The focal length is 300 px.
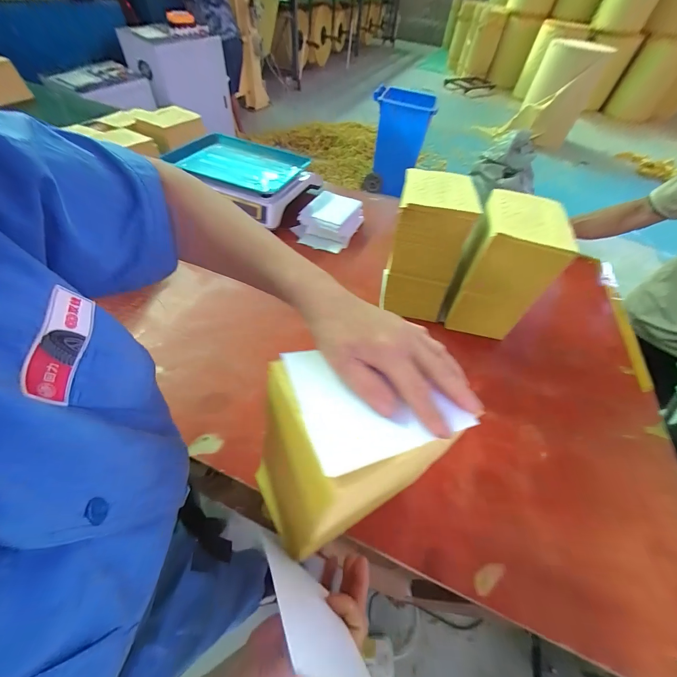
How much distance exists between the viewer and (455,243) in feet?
1.593

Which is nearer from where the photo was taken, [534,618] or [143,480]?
[143,480]

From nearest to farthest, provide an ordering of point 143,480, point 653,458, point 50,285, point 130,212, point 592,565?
1. point 50,285
2. point 143,480
3. point 130,212
4. point 592,565
5. point 653,458

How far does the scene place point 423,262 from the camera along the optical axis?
53.0cm

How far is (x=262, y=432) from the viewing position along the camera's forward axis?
0.447m

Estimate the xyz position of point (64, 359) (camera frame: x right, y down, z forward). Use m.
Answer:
(-0.180, 0.014, 0.194)

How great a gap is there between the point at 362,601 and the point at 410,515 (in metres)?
0.110

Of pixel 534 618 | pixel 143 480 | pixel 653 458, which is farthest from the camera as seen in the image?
pixel 653 458

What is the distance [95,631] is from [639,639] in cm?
52.5

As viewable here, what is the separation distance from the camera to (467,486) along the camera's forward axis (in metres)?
0.413

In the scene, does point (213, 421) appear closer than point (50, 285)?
No

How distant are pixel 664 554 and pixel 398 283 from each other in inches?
20.78

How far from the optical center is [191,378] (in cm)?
48.8

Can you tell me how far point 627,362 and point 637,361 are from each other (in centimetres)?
2.8

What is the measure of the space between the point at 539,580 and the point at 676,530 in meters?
0.227

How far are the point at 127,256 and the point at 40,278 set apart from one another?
0.073 m

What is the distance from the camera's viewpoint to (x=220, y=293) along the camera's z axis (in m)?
0.637

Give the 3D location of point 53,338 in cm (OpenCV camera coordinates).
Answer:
(-18.1, 0.0, 18.8)

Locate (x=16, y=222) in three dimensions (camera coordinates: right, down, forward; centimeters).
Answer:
(-19.2, -6.9, 17.6)

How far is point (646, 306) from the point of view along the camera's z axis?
92.8 centimetres

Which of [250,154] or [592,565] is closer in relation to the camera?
[592,565]

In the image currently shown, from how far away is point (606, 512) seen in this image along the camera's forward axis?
1.338 feet

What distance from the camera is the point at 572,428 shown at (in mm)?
488
